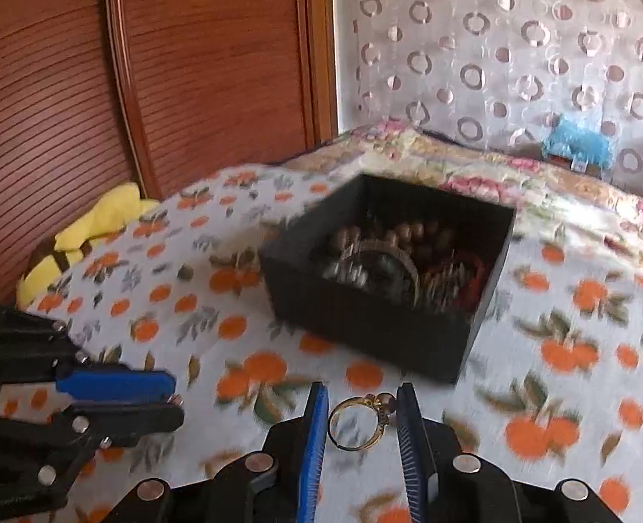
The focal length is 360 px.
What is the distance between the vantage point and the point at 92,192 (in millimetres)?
786

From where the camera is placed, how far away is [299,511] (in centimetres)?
6.3

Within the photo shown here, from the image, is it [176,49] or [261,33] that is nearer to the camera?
[176,49]

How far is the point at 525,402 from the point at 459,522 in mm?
140

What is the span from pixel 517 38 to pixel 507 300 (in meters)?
1.907

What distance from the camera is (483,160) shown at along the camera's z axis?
1197mm

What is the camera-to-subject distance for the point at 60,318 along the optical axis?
27.6 centimetres

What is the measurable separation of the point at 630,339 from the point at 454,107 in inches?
78.69

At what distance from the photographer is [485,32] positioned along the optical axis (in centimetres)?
149.5

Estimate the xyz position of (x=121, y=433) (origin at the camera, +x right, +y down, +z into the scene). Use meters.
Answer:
(-0.084, 0.066, 0.118)

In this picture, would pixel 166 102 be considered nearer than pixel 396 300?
No

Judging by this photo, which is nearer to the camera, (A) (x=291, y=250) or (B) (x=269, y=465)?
(B) (x=269, y=465)

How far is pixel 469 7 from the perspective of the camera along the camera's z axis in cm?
146.0

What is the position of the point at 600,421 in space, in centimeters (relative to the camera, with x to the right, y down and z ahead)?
(15.7, 8.7, 14.3)

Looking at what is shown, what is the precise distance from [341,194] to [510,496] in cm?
23.6

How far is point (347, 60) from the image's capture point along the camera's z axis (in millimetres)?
2076

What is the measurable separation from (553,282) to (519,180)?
1003 millimetres

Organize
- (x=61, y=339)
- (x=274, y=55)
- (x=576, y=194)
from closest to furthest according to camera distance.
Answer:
1. (x=61, y=339)
2. (x=576, y=194)
3. (x=274, y=55)

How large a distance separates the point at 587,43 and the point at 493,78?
590 mm

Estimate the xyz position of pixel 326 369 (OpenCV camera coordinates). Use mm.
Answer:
(2, 63, 204)

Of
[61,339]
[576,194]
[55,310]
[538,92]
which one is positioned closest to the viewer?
[61,339]

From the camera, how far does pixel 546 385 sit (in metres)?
0.170

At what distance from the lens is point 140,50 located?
71.8cm
